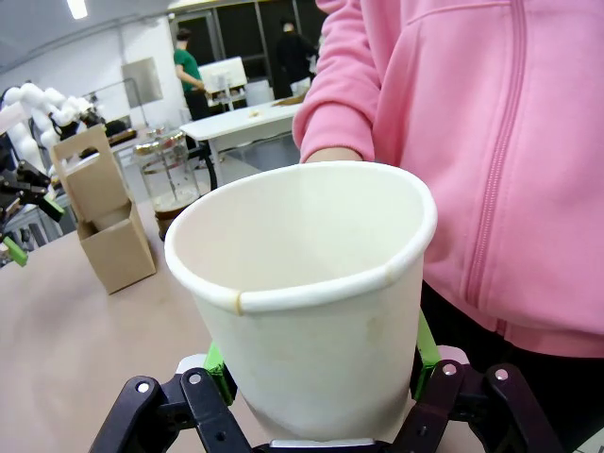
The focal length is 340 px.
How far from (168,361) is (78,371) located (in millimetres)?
120

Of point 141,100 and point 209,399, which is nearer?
point 209,399

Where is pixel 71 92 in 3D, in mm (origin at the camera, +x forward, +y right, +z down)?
(4579, -3953, -2432)

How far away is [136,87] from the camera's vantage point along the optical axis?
16.922 ft

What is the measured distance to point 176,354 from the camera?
0.32m

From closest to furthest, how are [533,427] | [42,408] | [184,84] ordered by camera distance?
[533,427]
[42,408]
[184,84]

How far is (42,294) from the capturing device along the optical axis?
18.52 inches

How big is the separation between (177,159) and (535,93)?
436 mm

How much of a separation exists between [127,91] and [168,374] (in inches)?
244.73

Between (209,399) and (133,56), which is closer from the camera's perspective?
(209,399)

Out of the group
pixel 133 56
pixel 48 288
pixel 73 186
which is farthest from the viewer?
pixel 133 56

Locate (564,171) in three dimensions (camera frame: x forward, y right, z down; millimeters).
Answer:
(151, 147, -35)

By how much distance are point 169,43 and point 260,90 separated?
242.9cm

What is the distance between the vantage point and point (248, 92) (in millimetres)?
4459

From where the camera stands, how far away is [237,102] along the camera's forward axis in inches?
193.16

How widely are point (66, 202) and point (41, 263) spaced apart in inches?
54.28

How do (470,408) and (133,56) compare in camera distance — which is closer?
(470,408)

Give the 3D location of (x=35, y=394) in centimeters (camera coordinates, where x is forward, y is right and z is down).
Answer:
(27.8, -30.8, 18.5)

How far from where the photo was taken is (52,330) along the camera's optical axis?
1.245 ft

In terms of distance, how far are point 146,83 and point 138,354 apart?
243.92 inches

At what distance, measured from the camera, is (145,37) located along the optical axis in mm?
4920

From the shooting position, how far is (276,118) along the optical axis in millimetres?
1456

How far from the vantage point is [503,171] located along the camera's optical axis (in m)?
0.18
